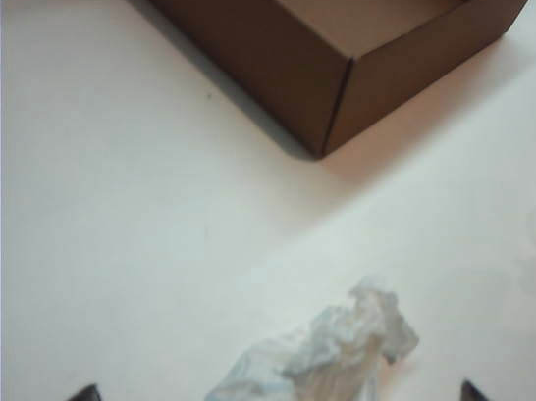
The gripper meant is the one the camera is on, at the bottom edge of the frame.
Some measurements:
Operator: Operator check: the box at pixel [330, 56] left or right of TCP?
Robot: Right, that's it.
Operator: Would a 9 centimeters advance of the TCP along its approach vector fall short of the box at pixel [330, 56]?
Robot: yep
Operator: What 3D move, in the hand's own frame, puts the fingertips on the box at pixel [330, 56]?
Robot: You'd move 1.1 centimeters right, 5.0 centimeters up and 12.9 centimeters forward.
